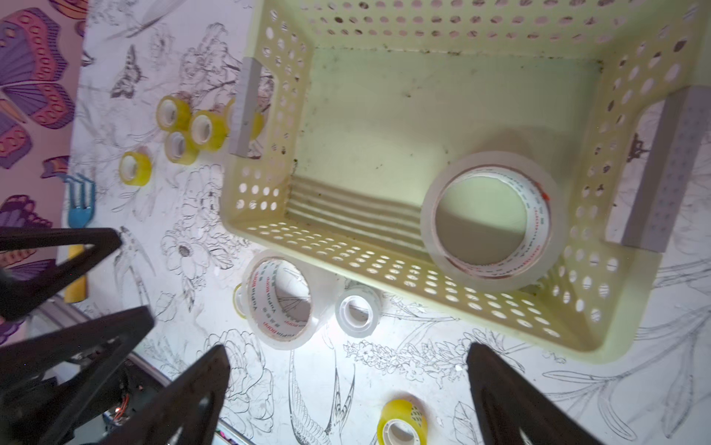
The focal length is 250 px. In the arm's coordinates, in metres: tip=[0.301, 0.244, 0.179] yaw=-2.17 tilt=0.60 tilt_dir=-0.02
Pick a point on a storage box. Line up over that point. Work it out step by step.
Storage box: at (384, 266)
Going straight down, the gripper lands at: (393, 299)
Offset right in the picture ≈ -0.013 m
Offset up in the picture ≈ 0.016 m
Picture right, in the arm's axes = (cos(yaw), sin(yaw)) = (cos(-2.17), sin(-2.17)) = (-0.564, -0.826)
Picture up, in the arm's axes = (-sin(yaw), cos(yaw)) = (0.826, -0.564)
Move = offset right × picture right + offset up × picture up = -0.013 × (-0.564, -0.826) + 0.016 × (0.826, -0.564) = (0.021, 0.002) m
New position = tip + move = (0.301, 0.244) + (0.021, 0.002) = (0.322, 0.246) m
Distance to move = √(0.021² + 0.002²) = 0.021 m
Lined up to begin with (within 0.02 m)? 0.021 ≥ 0.02, so no
